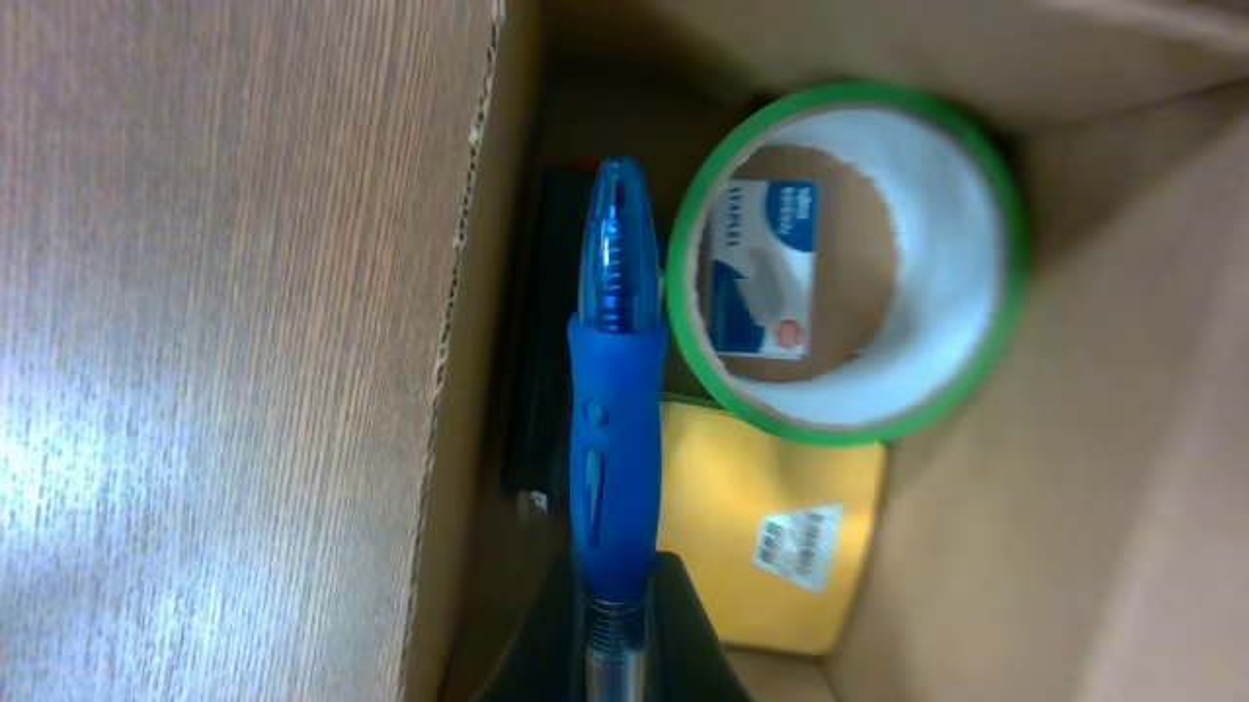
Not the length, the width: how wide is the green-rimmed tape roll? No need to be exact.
0.09m.

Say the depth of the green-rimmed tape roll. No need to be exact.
0.16m.

